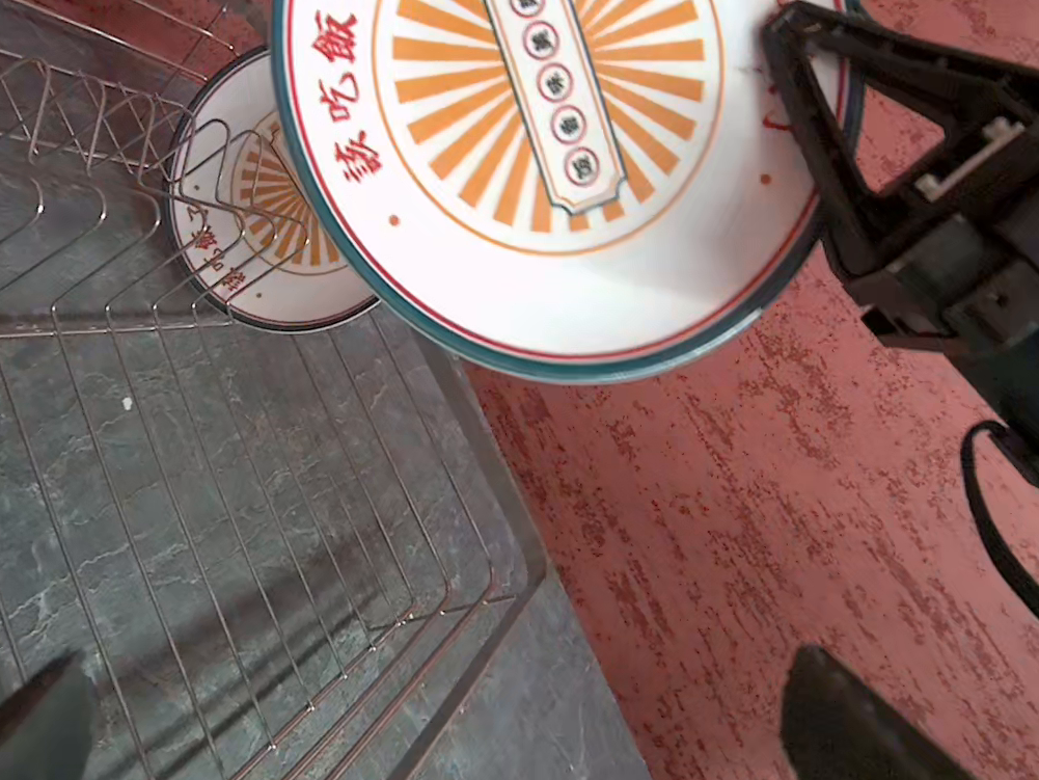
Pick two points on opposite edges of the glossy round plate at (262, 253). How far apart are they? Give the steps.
Real size ≈ 16.1 cm
Opposite edges: (199, 97), (302, 332)
Apparent size = √((302 - 199)² + (332 - 97)²) = 257 px
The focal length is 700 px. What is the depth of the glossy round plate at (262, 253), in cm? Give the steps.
Distance from the camera = focal length · real size / apparent size = 700 · 16.1 / 257 = 43.9 cm
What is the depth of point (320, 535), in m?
0.44
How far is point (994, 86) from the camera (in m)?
0.18
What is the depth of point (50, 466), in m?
0.31
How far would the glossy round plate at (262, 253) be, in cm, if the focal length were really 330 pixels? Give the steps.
Distance from the camera = focal length · real size / apparent size = 330 · 16.1 / 257 = 20.7 cm
